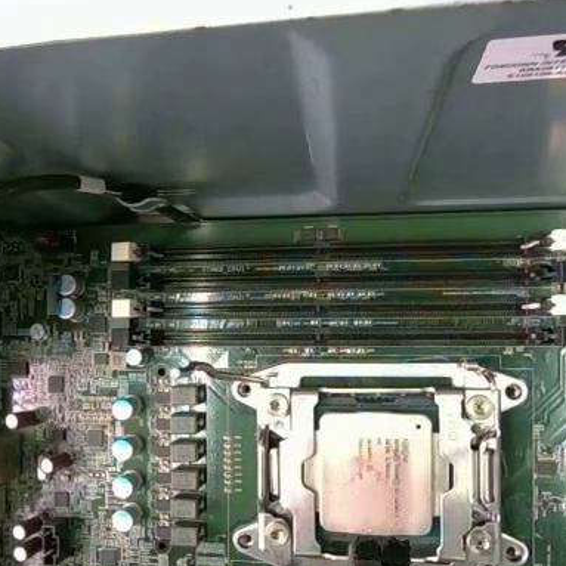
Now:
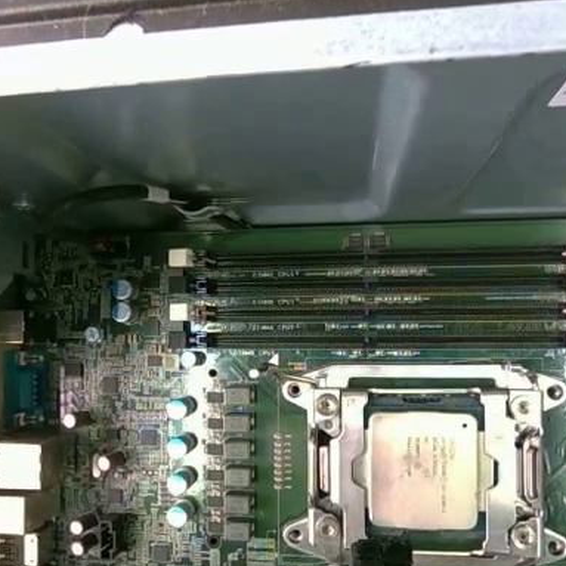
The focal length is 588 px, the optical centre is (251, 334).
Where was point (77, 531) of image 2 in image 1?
[20, 535]
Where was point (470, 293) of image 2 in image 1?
[426, 288]
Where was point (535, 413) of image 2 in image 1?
[492, 413]
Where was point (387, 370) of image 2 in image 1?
[340, 368]
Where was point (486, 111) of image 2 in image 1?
[407, 89]
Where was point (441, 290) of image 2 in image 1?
[395, 285]
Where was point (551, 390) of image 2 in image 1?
[510, 390]
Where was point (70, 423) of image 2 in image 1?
[12, 423]
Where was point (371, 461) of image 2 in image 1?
[322, 464]
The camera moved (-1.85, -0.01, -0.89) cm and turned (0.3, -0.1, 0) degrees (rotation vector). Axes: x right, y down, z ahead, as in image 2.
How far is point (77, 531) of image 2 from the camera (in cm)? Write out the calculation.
In image 1: (20, 535)
Lens distortion: small
Corrected for the turn = (20, 535) rotated by (-0.3, 0.1, 0) degrees = (21, 538)
Shift in x = 21 - 77 = -56 px
Pixels from centre = 21 - 251 = -230 px
Depth = (focal length * move right - pixels from centre * move ahead) / shift = (588 * (-1.85) - (-230) * (-0.89)) / (-56) = (-1087.8 - 204.7) / (-56) = -1292.5 / (-56) = 23.1 cm
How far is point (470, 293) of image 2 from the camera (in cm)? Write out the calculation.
In image 1: (426, 288)
Lens distortion: small
Corrected for the turn = (426, 288) rotated by (-0.3, 0.1, 0) degrees = (427, 291)
Shift in x = 427 - 470 = -43 px
Pixels from centre = 427 - 251 = 176 px
Depth = (focal length * move right - pixels from centre * move ahead) / shift = (588 * (-1.85) - 176 * (-0.89)) / (-43) = (-1087.8 - (-156.64)) / (-43) = -931.16 / (-43) = 21.7 cm
